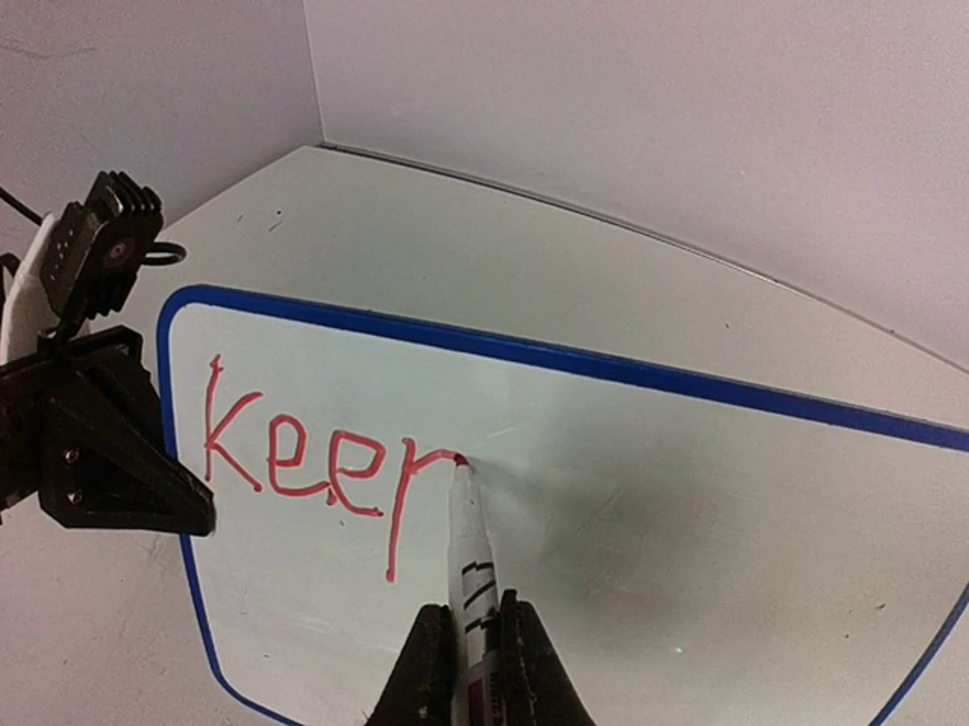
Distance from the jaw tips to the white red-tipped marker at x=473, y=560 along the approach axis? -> 15 millimeters.
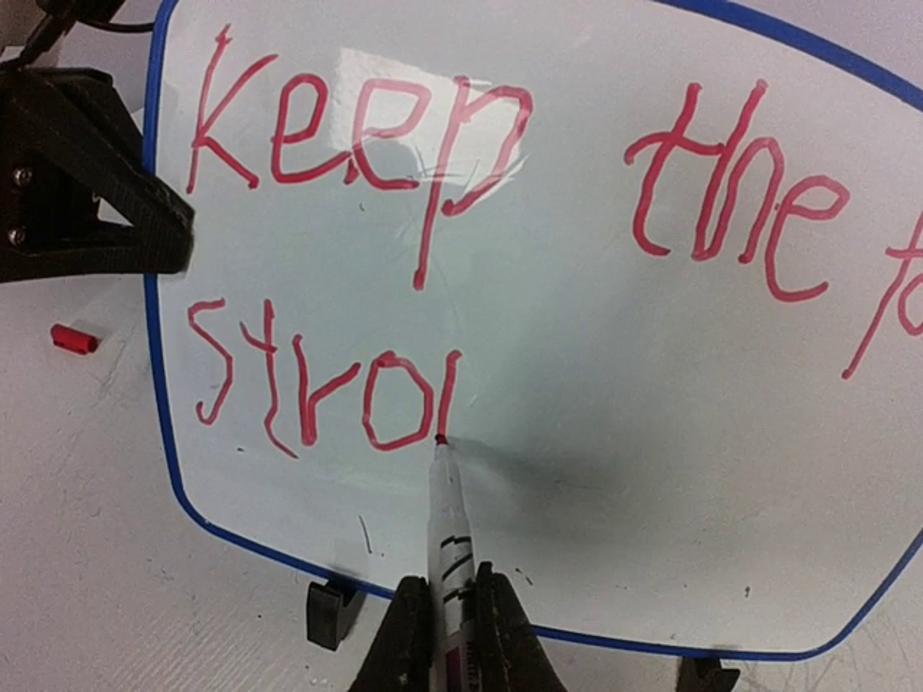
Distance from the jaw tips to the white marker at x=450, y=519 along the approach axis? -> 20 millimeters.
